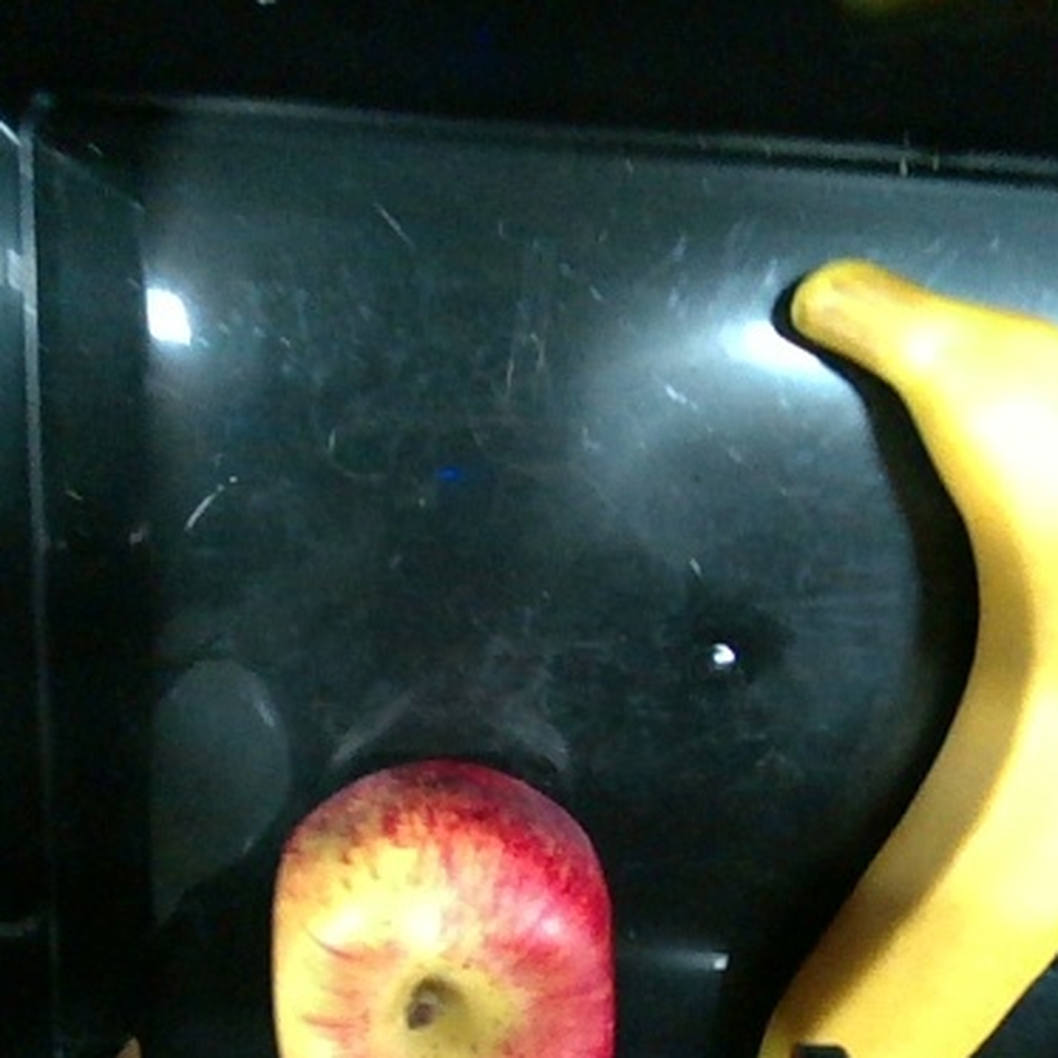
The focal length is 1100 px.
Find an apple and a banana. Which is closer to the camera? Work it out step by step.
Apple: pixel (441, 954), depth ≈ 18.9 cm
Banana: pixel (1025, 682), depth ≈ 21.6 cm
Depths: 18.9 < 21.6
Closer: apple
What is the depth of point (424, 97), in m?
0.210
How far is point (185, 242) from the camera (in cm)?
22.1
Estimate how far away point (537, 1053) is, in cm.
19.4
